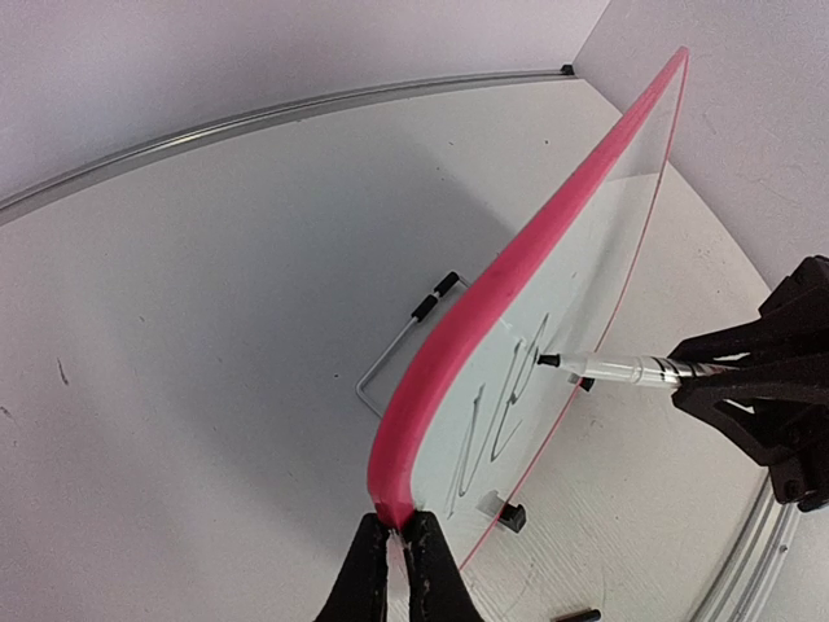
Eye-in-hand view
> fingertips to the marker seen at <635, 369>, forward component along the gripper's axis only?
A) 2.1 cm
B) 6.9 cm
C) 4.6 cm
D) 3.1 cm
C)
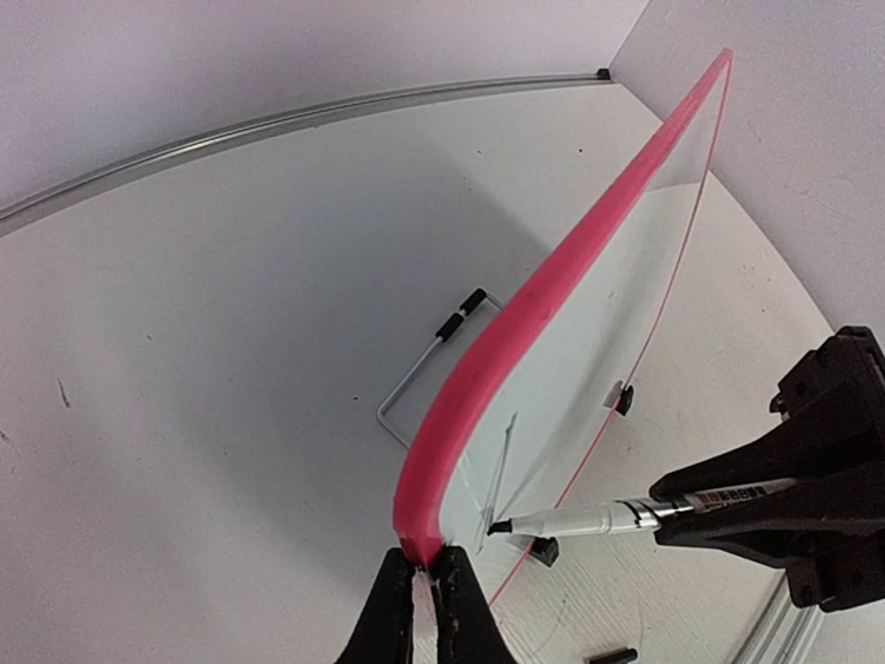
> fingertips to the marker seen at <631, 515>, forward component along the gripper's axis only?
2.6 cm
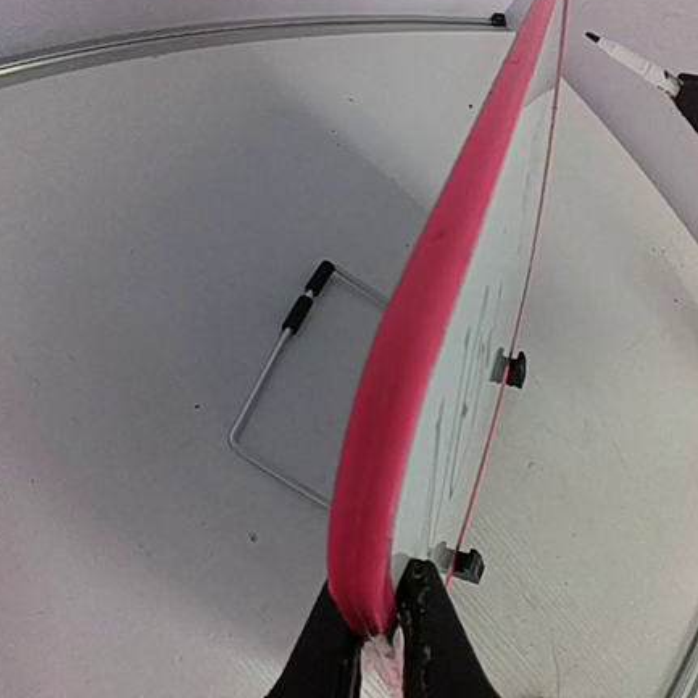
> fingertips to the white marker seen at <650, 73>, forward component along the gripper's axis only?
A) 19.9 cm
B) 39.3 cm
A)
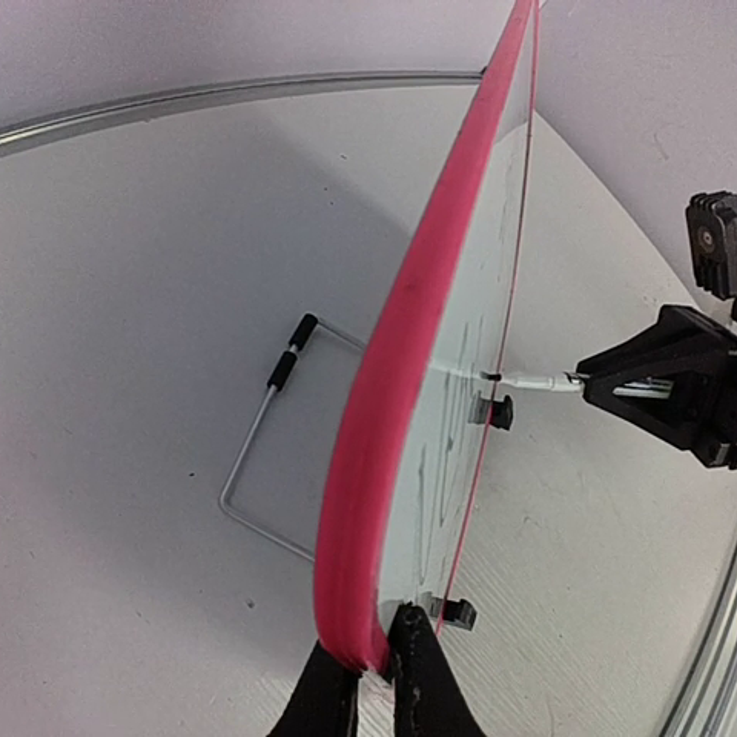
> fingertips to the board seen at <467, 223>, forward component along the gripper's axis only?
0.8 cm
